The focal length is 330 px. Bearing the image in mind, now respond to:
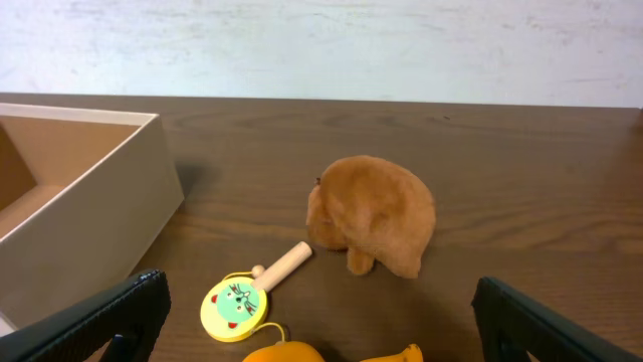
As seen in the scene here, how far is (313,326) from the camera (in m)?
0.240

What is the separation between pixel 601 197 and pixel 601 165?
8.3 centimetres

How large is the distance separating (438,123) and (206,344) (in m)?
0.444

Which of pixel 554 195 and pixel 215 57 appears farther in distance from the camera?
pixel 215 57

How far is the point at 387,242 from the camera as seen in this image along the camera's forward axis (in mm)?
249

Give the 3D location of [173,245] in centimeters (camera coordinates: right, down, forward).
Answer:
(-13.6, 6.2, 30.5)

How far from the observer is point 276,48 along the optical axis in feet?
1.796

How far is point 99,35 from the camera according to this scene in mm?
547

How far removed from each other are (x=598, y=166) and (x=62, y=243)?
57.3 cm

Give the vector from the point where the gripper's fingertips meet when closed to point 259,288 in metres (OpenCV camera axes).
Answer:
(-0.045, 0.049, 0.157)

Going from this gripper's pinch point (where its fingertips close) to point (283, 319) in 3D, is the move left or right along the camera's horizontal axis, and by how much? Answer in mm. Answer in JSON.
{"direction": "left", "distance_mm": 26}

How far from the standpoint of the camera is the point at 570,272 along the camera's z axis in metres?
0.280

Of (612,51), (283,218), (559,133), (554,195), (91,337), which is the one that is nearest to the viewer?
(91,337)

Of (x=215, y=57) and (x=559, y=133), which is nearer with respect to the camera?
(x=559, y=133)

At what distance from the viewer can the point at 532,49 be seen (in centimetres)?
53.4

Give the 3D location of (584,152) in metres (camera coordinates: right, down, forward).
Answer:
(0.366, -0.038, 0.445)

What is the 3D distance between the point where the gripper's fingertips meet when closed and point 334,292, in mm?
179

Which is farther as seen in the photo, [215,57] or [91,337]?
[215,57]

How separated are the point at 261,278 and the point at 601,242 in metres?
0.319

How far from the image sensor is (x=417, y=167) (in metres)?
0.413

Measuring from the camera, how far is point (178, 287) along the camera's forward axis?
0.268m

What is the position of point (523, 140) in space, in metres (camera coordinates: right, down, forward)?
(0.300, -0.058, 0.473)

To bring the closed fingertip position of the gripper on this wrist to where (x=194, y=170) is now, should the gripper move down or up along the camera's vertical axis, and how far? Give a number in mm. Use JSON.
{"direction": "up", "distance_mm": 46}

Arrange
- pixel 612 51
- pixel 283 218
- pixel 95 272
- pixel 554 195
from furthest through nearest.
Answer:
pixel 612 51 → pixel 554 195 → pixel 283 218 → pixel 95 272

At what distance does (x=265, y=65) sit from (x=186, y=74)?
14.5 cm

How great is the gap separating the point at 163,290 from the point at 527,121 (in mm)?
589

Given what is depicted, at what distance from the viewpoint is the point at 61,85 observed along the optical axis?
602 mm
